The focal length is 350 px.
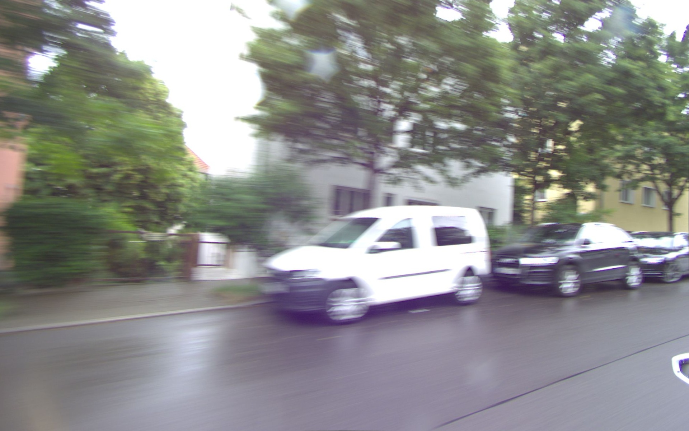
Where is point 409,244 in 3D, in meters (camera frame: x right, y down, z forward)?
(1.05, 0.42, 5.95)

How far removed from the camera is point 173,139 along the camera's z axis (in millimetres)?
10863

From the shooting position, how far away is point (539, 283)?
7516 mm

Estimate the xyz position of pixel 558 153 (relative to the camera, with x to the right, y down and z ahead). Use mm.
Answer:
(8254, -2404, 13790)

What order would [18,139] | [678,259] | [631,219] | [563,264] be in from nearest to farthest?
[563,264] < [18,139] < [678,259] < [631,219]

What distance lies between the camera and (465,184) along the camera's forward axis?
15.4 metres

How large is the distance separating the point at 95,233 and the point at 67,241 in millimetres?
609

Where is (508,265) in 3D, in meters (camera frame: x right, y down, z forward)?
(3.59, 1.03, 7.87)

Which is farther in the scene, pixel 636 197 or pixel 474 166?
pixel 636 197

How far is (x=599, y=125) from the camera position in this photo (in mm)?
13170

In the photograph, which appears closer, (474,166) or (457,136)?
(457,136)

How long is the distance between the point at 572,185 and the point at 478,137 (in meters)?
4.08

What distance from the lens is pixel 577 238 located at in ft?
26.5

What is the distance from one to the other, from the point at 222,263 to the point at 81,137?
21.8ft

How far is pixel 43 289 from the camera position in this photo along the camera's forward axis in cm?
840

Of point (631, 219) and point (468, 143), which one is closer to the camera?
point (468, 143)

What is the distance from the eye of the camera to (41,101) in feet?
24.7

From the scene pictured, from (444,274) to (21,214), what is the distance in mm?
9451

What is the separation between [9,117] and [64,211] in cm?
316

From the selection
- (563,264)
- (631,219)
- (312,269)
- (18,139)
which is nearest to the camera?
(312,269)

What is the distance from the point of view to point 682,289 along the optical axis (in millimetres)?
8214

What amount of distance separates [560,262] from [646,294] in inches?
77.0

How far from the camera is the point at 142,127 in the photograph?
30.2ft
